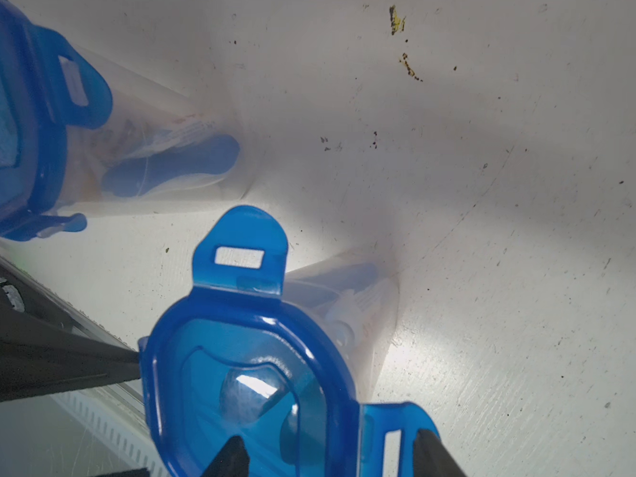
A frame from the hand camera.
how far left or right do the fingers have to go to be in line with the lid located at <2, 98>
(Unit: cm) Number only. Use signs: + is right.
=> -12.3
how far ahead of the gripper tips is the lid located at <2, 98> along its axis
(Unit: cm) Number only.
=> 7.6
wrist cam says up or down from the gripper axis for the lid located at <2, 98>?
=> up
